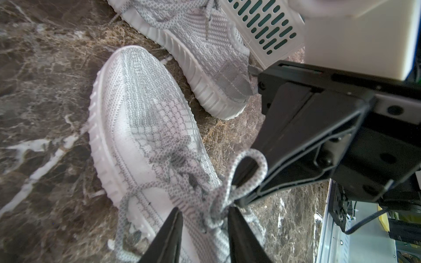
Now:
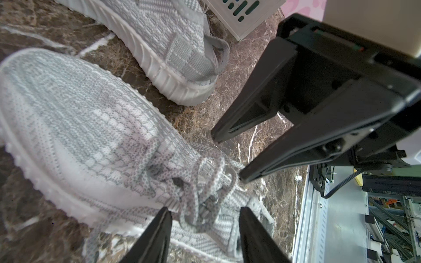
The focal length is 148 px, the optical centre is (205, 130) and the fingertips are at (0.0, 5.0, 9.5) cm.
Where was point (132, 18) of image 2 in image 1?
[195, 47]
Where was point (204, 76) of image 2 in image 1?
[243, 95]
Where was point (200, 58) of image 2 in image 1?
[243, 81]
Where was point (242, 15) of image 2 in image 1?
[271, 49]
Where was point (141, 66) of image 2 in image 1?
[189, 83]
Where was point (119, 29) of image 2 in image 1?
[179, 54]
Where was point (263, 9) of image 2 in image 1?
[289, 46]
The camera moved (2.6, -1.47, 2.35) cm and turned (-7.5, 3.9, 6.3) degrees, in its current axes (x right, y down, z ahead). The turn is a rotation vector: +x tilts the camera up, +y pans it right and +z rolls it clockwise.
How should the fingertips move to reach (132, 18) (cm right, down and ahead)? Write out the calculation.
Match in image 1: (195, 47)
Lens distortion: small
Without the rotation = (195, 47) rotated by (7.5, -3.9, -6.3) degrees = (172, 21)
Disparity in x = 172 − 132 = 40 px
Pixels from centre = 172 − 205 = -33 px
Depth = (focal length × move right − pixels from centre × move ahead) / disparity = (148 × 2.6 − (-33) × 2.35) / 40 = (384.8 − (-77.55)) / 40 = 462.35 / 40 = 11.6 cm
Right of the camera ≈ -5.8 cm
Down from the camera ≈ -8.3 cm
From the fingertips = (right, down, depth) − fingertips = (-5.8, -8.3, 11.6) − (0.0, 5.0, 9.5) = (-5.8, -13.3, 2.1) cm
Between the fingers? no
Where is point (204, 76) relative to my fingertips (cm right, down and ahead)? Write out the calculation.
Match in image 1: (243, 95)
Lens distortion: small
Without the rotation = (243, 95) rotated by (7.5, -3.9, -6.3) degrees = (229, 71)
Disparity in x = 229 − 204 = 25 px
Pixels from centre = 229 − 205 = 24 px
Depth = (focal length × move right − pixels from centre × move ahead) / disparity = (148 × 2.6 − 24 × 2.35) / 25 = (384.8 − 56.4) / 25 = 328.4 / 25 = 13.1 cm
Right of the camera ≈ -0.1 cm
Down from the camera ≈ -4.5 cm
From the fingertips = (right, down, depth) − fingertips = (-0.1, -4.5, 13.1) − (0.0, 5.0, 9.5) = (-0.1, -9.5, 3.6) cm
Between the fingers? no
